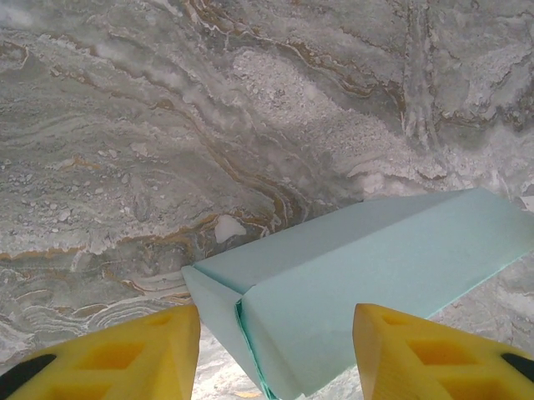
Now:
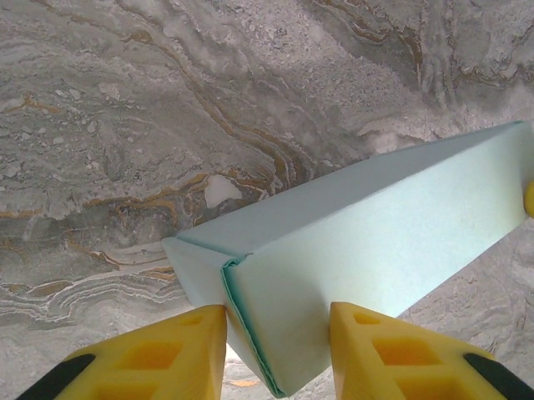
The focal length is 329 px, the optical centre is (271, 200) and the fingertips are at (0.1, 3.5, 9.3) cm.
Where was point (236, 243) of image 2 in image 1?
[242, 276]
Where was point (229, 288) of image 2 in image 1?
[238, 315]
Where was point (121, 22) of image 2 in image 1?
[149, 94]
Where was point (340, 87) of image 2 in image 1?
[331, 136]
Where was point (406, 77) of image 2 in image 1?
[391, 124]
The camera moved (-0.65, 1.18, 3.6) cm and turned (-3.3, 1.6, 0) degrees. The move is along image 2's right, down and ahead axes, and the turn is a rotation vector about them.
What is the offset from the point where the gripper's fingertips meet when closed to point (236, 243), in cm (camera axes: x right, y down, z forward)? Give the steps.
In image 1: (242, 276)
Lens distortion: too large to triangulate
Depth ≈ 9.9 cm
Right of the camera = (x - centre x) · depth / focal length = (236 - 271) · 9.9 / 329 = -1.1 cm
Down from the camera = (y - centre y) · depth / focal length = (243 - 200) · 9.9 / 329 = 1.3 cm
From the fingertips = (right, down, depth) - fingertips = (-1.1, 1.3, 9.9) - (0.1, 3.5, 9.3) = (-1.2, -2.2, 0.6) cm
Would the fingertips close on that exact spot? no
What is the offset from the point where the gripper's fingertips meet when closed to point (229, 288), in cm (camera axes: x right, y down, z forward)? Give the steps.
In image 1: (238, 315)
Lens distortion: small
Without the rotation = (238, 315) rotated by (3.3, -1.6, 0) degrees = (229, 294)
Parallax in y = 294 - 288 = 6 px, too small to triangulate
Depth ≈ 8.4 cm
Right of the camera = (x - centre x) · depth / focal length = (229 - 271) · 8.4 / 329 = -1.1 cm
Down from the camera = (y - centre y) · depth / focal length = (288 - 200) · 8.4 / 329 = 2.2 cm
From the fingertips = (right, down, depth) - fingertips = (-1.1, 2.2, 8.4) - (0.1, 3.5, 9.3) = (-1.2, -1.3, -0.9) cm
Would the fingertips close on that exact spot? maybe
